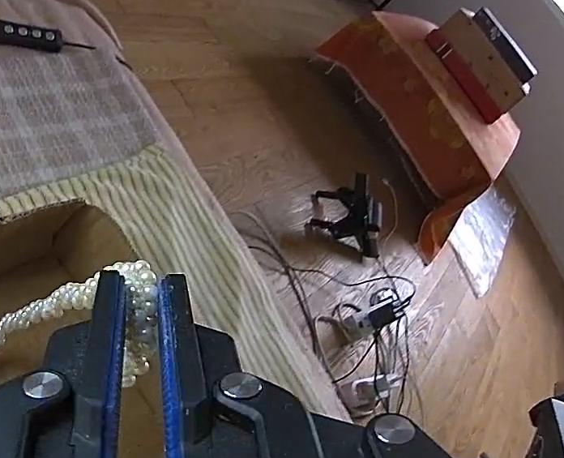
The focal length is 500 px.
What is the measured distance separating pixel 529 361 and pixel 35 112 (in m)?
2.037

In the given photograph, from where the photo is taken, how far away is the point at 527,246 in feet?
8.266

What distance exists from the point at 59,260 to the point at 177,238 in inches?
4.27

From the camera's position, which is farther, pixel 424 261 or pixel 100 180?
pixel 424 261

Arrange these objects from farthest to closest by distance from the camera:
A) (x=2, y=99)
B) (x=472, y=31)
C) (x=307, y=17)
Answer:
(x=307, y=17)
(x=472, y=31)
(x=2, y=99)

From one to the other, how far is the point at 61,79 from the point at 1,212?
15.5 centimetres

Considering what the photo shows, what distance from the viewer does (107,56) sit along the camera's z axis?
0.432 meters

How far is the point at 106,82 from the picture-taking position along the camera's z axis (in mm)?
422

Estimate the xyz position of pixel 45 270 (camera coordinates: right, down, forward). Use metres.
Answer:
(-0.148, 0.029, 0.292)

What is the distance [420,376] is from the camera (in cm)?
119.6

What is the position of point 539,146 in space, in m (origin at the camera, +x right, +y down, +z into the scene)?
(1.679, -0.444, 2.866)

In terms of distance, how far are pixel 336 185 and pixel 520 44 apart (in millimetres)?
2185

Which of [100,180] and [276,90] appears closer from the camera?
[100,180]

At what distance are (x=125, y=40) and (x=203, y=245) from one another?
82.4 centimetres

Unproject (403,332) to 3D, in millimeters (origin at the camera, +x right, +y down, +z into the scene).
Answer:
(315, 262, 1228)

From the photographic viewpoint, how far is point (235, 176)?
3.460 feet

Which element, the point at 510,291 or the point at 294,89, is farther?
the point at 510,291

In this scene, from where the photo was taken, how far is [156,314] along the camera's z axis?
114 millimetres

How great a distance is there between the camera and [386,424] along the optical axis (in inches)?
3.12

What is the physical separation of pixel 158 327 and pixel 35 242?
0.199 metres

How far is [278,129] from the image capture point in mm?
1284

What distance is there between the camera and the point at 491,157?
1.562 metres

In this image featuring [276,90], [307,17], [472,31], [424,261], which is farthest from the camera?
[307,17]
